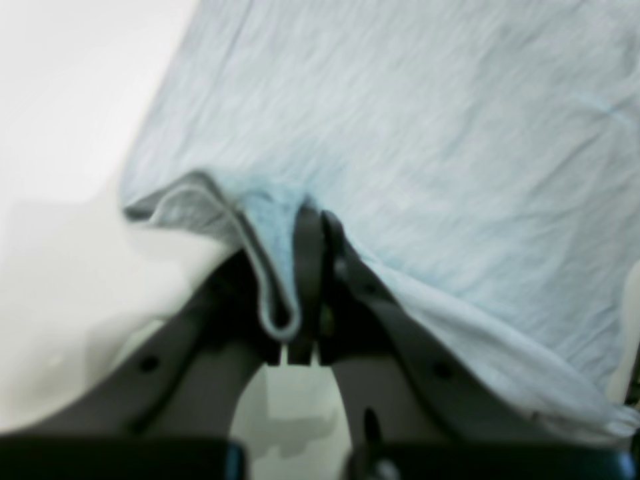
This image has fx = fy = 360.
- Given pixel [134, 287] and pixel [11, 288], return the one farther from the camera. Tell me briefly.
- Of pixel [134, 287] and pixel [11, 288], the more remote from the camera is pixel [134, 287].
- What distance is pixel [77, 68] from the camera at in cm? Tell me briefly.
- Seen from the camera, pixel [77, 68] lies at a depth of 11.6 centimetres.
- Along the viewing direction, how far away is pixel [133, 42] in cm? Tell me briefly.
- Along the camera's viewing axis, pixel [133, 42] is 12.3 centimetres out.
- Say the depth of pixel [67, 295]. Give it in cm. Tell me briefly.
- The z-distance from the camera to pixel [67, 295] is 12.6 centimetres.
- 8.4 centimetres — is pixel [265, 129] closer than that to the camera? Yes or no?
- no
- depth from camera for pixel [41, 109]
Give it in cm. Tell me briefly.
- Pixel [41, 109] appears at a camera distance of 11.2 centimetres.
